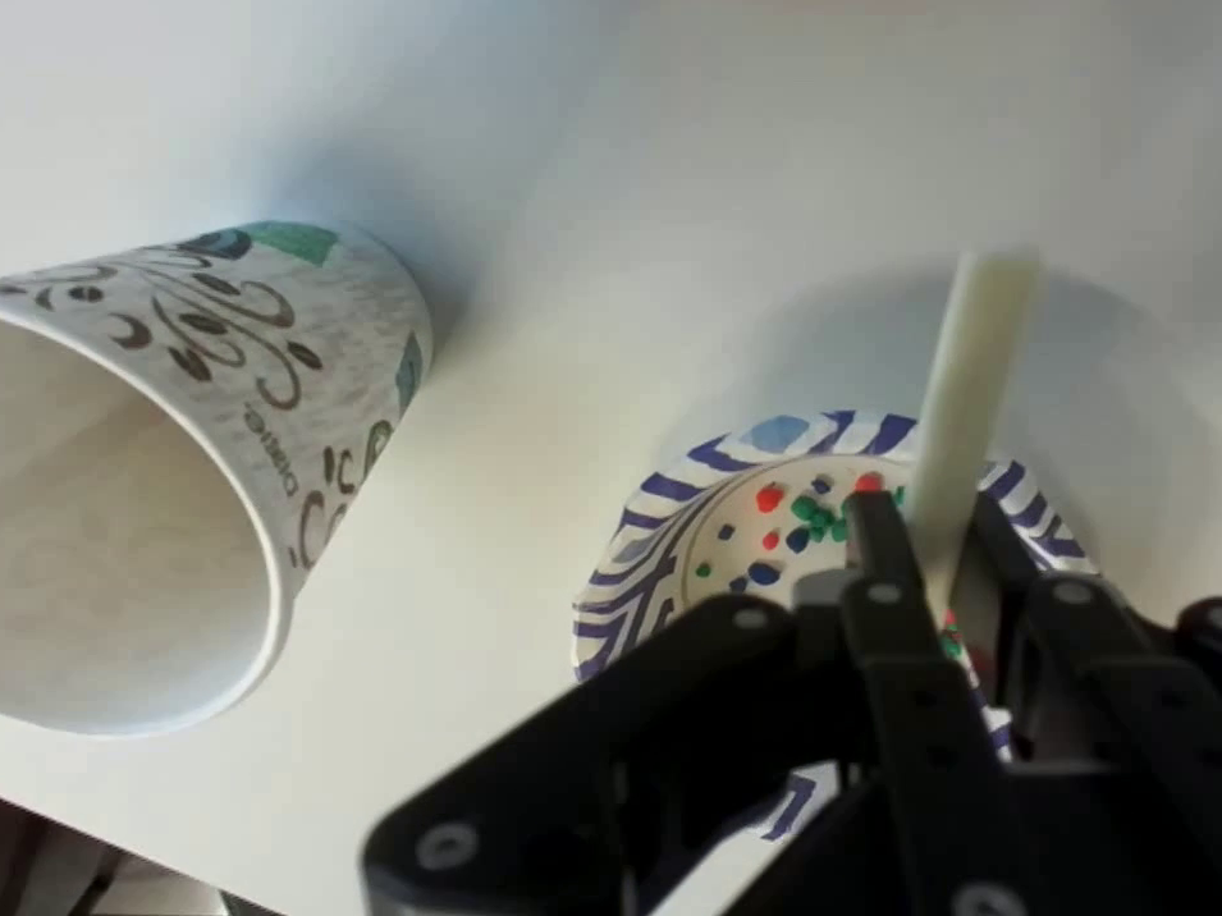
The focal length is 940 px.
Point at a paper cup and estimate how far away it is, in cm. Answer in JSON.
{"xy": [170, 389], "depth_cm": 14.9}
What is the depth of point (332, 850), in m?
0.365
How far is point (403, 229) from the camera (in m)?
0.248
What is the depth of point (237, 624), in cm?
19.4
